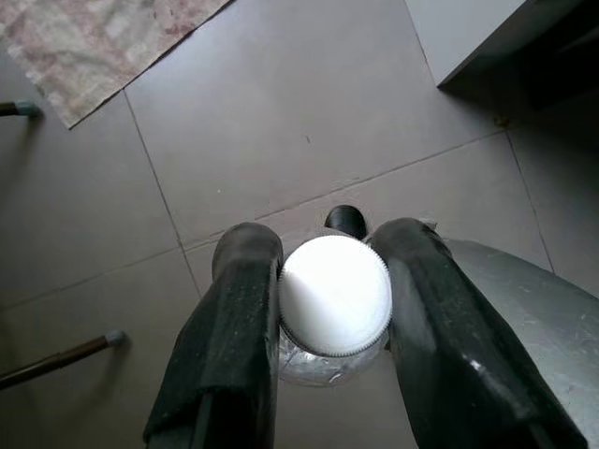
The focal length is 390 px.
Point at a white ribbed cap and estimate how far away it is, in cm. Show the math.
Pixel: (333, 282)
Edges: (335, 236), (335, 355)
Span in the image = 355 − 236 = 119 px
True span ≈ 2.7 cm
Distance = focal length × true span ÷ span in the image = 390 × 2.7 ÷ 119 = 8.8 cm
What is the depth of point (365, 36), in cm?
61.5
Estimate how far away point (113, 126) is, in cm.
66.5
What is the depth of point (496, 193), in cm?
62.8
